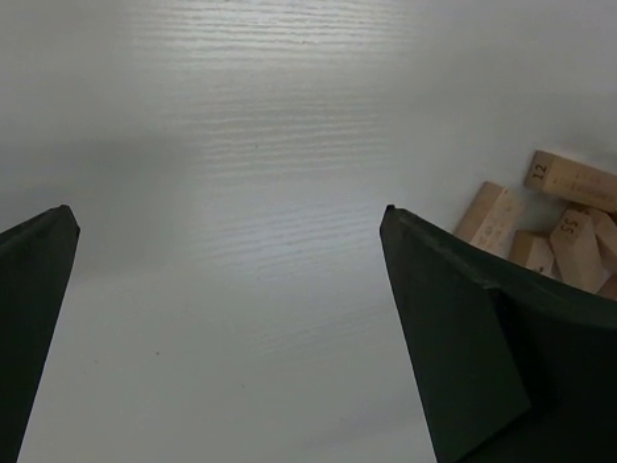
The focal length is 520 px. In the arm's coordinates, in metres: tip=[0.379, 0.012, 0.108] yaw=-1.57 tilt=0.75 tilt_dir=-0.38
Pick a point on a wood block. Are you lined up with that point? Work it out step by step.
Wood block: at (558, 176)
Going straight down, the gripper lands at: (164, 158)
Gap right in the image ≈ 0.242 m
Gap up in the image ≈ -0.027 m
Image right, in the arm's axes = (cos(yaw), sin(yaw)) = (cos(-1.57), sin(-1.57)) = (0.001, -1.000)
Image up, in the arm's axes = (-sin(yaw), cos(yaw)) = (1.000, 0.001)
Move = gap right × image right + gap up × image up = 0.242 × (0.001, -1.000) + (-0.027) × (1.000, 0.001) = (-0.027, -0.242) m
Goal = tip + move = (0.379, 0.012) + (-0.027, -0.242) = (0.352, -0.230) m
Length of the move = √((-0.027)² + (-0.242)²) = 0.244 m
Lined up (within 0.02 m)? 0.244 ≥ 0.02, so no
